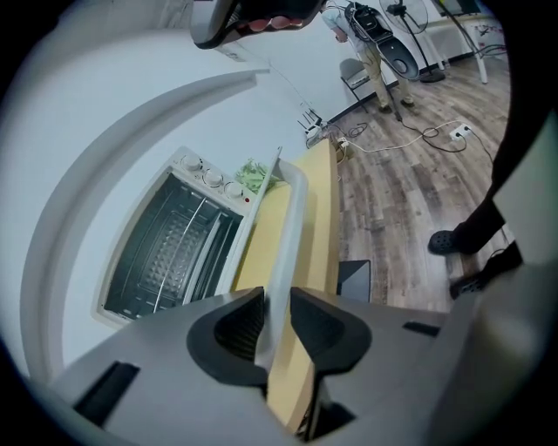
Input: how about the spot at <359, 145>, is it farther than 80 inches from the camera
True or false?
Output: False
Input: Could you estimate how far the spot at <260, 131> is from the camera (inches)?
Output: 42 inches
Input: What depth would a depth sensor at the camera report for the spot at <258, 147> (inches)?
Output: 40 inches
